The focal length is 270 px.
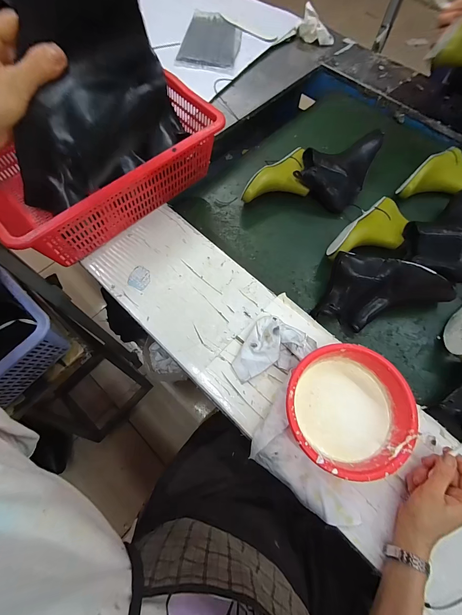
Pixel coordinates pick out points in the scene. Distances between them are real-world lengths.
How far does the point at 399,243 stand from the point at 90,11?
655 mm

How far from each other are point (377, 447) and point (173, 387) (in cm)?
94.7

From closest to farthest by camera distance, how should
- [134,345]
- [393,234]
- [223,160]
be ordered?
[393,234], [223,160], [134,345]

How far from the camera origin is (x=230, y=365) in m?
0.512

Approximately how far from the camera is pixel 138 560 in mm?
230

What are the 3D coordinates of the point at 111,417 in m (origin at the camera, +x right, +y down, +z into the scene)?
(-0.509, 0.468, 1.171)

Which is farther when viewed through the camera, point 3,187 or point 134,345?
point 134,345

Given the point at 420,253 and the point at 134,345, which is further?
the point at 134,345

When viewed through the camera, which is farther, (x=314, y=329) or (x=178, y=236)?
(x=178, y=236)

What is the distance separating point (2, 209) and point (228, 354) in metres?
0.572

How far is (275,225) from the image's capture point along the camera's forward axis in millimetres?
682

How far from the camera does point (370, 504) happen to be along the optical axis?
43.5 centimetres

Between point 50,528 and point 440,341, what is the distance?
67.1 centimetres

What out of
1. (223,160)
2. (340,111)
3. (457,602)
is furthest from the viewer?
(223,160)

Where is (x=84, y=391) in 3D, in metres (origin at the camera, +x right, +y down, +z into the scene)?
(-0.656, 0.379, 1.232)

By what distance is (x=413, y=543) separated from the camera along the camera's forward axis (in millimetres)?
381

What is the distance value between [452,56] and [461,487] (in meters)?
0.821

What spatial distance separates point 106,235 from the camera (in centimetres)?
58.7

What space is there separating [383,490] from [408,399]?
0.511ft

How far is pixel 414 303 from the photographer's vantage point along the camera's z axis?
23.04 inches

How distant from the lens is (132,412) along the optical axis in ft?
3.921

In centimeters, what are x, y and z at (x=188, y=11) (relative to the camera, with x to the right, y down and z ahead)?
(-14.7, -103.5, 96.0)

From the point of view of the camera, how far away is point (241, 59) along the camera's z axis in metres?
0.872
